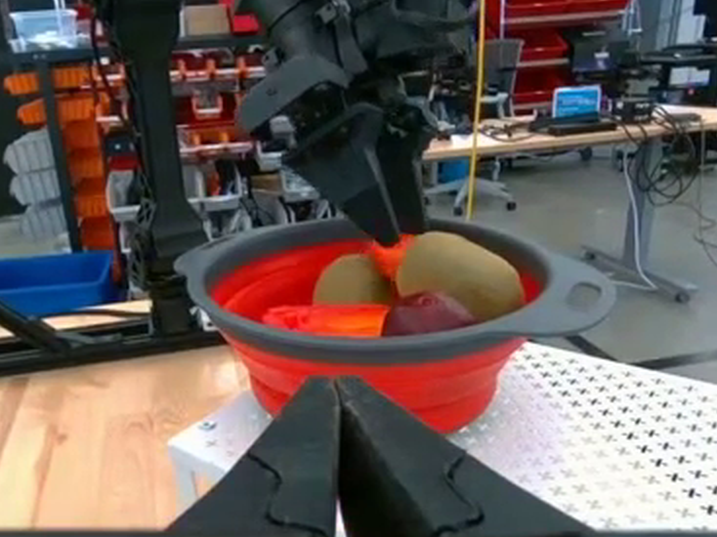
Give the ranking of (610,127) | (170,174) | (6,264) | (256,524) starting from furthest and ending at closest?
(610,127) > (6,264) > (170,174) > (256,524)

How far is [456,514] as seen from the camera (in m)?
0.062

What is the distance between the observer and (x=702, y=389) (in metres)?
0.384

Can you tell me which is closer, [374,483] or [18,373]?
[374,483]

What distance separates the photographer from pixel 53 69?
235.4 cm

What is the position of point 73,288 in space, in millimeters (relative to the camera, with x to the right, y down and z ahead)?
(-1033, 69, 2161)

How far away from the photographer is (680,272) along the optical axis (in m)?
3.317

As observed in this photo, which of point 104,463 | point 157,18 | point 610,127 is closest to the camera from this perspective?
point 104,463

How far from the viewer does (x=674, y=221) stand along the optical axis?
4.100 meters

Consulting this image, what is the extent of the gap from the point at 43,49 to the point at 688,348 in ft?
8.987

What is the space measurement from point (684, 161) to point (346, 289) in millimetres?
3188

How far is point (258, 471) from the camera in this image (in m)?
0.068

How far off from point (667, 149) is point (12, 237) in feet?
12.168

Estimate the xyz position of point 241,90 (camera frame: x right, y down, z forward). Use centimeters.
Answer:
(-42.8, -64.1, 225.8)

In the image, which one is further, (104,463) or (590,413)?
(104,463)

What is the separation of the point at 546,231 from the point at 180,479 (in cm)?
367.7

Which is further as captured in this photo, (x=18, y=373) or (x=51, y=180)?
(x=51, y=180)

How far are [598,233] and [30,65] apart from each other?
3.056m

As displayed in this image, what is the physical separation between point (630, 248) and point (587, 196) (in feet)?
4.949

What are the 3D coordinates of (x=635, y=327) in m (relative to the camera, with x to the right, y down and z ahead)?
(1.120, 0.244, 2.749)

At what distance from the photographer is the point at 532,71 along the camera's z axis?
5123mm

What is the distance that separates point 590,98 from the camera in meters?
2.744

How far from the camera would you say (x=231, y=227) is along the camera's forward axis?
227.3 cm
